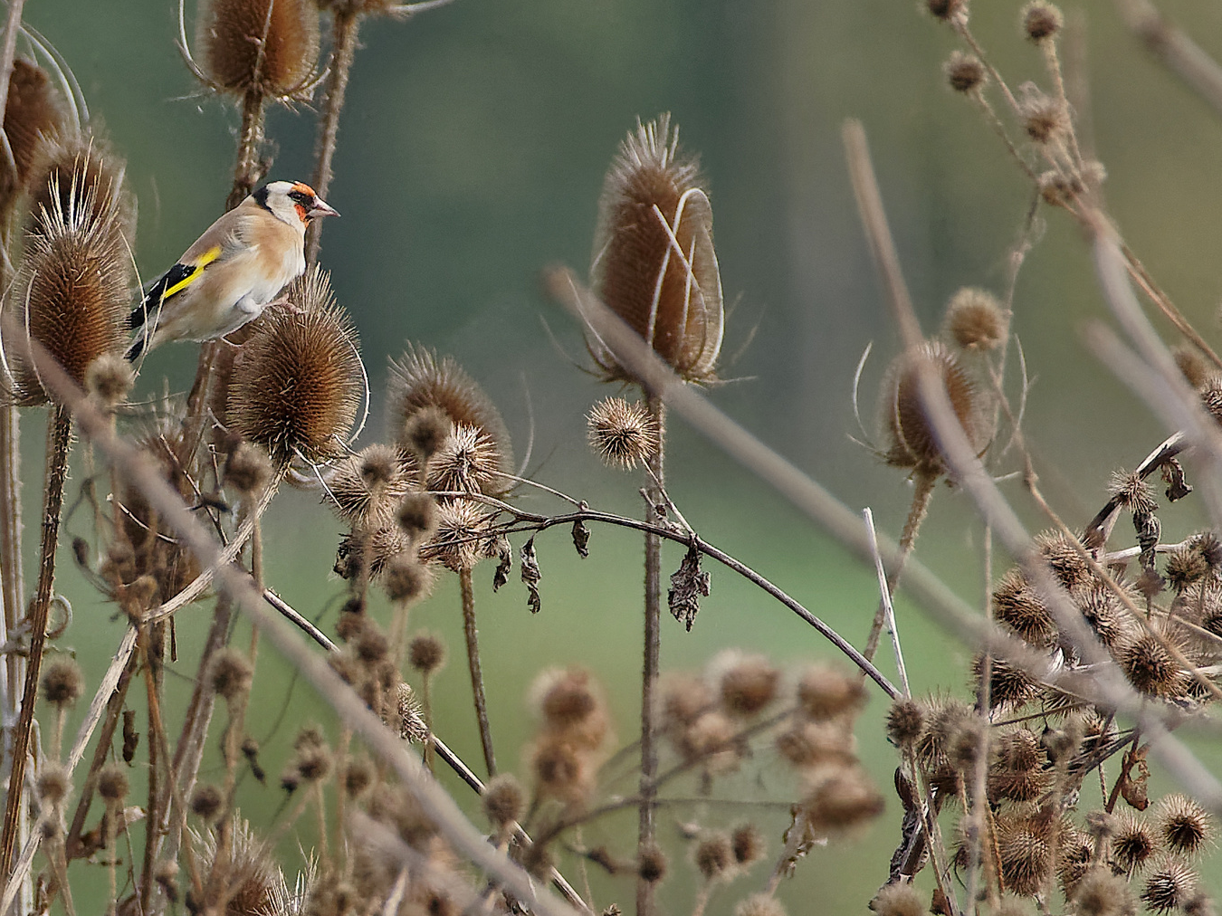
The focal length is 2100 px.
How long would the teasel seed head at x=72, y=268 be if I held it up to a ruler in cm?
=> Roughly 7.0 cm.
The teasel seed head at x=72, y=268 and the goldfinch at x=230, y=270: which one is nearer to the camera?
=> The teasel seed head.
